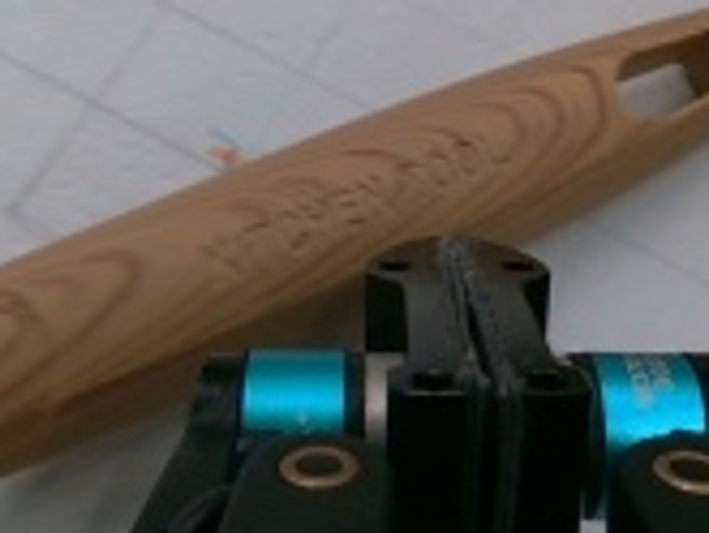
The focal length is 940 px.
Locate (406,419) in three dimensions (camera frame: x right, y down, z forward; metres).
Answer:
(0.004, 0.012, 0.073)

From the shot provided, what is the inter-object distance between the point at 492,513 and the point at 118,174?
0.263 feet

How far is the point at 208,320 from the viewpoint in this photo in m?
0.105

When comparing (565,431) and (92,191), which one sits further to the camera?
(92,191)

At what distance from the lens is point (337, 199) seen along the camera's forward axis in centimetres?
10.6

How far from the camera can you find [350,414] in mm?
78

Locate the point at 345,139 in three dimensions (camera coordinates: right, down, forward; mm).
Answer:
(-1, -15, 112)

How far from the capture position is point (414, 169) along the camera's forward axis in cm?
11.0

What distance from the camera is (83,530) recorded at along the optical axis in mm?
116

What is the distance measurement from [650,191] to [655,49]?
21 mm

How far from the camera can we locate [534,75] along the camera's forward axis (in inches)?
4.72

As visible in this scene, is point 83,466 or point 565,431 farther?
point 83,466

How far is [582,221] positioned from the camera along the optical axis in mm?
134

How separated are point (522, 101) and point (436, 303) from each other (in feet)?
0.135

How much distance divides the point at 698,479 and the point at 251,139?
0.086m

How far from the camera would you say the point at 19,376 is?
0.320 feet

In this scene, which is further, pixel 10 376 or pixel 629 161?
pixel 629 161
